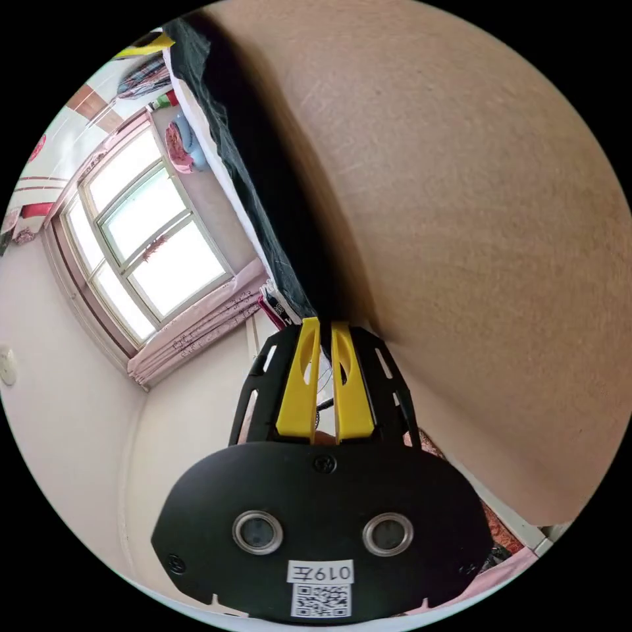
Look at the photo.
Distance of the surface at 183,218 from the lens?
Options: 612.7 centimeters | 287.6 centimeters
287.6 centimeters
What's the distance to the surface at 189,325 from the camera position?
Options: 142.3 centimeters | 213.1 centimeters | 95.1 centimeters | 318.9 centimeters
318.9 centimeters
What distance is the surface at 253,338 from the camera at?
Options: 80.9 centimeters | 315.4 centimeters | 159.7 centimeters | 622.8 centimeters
315.4 centimeters
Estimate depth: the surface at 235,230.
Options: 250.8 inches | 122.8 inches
122.8 inches
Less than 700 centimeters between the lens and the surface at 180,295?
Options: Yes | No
Yes
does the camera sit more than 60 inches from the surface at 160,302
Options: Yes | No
Yes
